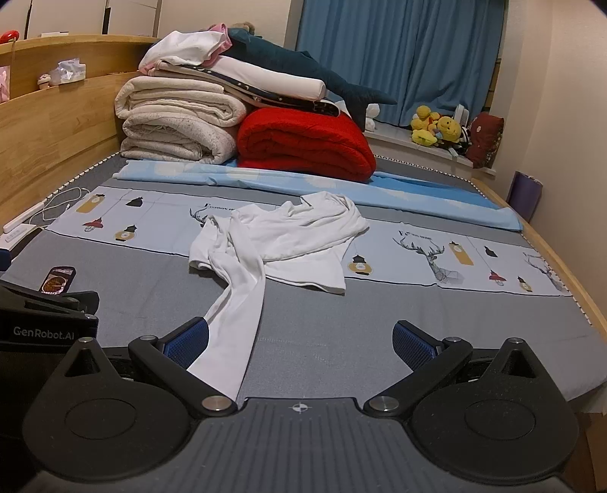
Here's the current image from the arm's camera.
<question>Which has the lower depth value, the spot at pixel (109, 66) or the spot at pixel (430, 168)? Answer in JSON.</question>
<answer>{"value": "spot at pixel (109, 66)"}</answer>
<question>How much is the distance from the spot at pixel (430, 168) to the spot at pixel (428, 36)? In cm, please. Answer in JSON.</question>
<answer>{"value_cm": 129.9}</answer>
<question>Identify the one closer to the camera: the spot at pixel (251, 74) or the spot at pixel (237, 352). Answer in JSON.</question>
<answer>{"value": "spot at pixel (237, 352)"}</answer>
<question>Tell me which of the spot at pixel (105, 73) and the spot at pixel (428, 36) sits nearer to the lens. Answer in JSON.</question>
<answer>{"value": "spot at pixel (105, 73)"}</answer>
